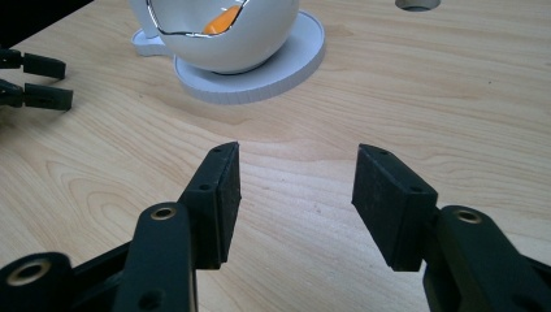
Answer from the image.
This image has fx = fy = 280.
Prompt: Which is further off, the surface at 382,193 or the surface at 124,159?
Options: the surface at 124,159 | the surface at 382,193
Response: the surface at 124,159

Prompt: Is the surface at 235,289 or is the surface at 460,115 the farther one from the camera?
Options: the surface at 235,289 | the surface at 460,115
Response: the surface at 460,115

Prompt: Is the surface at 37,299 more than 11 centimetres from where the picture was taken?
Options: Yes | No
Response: No

